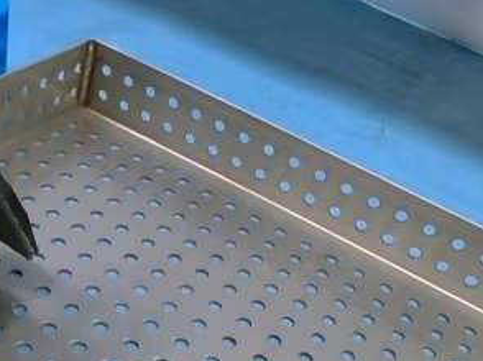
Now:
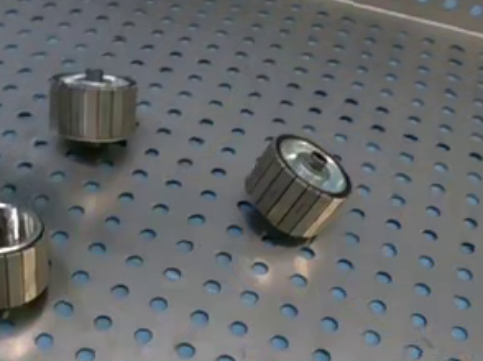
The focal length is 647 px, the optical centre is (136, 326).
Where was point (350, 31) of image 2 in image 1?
[476, 350]
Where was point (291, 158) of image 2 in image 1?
out of view
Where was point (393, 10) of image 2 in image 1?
out of view
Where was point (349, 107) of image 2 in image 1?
out of view
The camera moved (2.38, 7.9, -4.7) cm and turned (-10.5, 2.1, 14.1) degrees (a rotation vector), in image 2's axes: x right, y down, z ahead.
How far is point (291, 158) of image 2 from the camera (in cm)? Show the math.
Match in image 1: out of view, so can't triangulate
Depth ≈ 24.1 cm
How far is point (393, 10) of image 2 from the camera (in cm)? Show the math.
Match in image 1: out of view, so can't triangulate
Depth ≈ 36.0 cm
